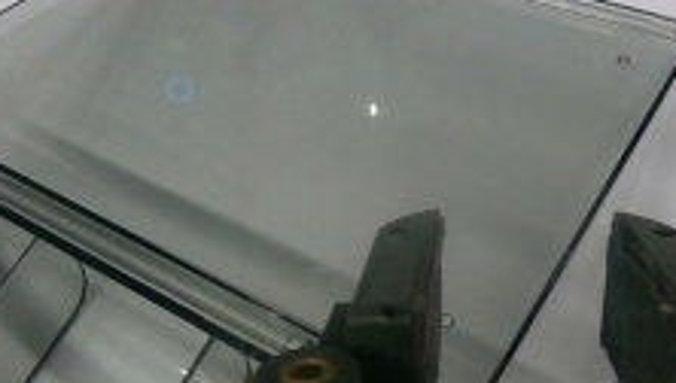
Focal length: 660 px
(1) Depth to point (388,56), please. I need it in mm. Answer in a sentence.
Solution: The camera sees point (388,56) at a depth of 199 millimetres.
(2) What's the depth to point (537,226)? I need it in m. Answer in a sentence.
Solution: The distance from the camera to point (537,226) is 0.158 metres.
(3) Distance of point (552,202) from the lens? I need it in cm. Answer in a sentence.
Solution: The z-distance from the camera to point (552,202) is 15.9 centimetres.
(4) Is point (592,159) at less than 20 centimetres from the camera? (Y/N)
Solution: Y
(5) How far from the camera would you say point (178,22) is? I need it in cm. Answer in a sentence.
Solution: The camera is separated from point (178,22) by 23.7 centimetres.
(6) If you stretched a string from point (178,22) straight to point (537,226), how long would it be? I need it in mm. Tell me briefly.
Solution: Straight-line distance, point (178,22) to point (537,226): 143 millimetres.
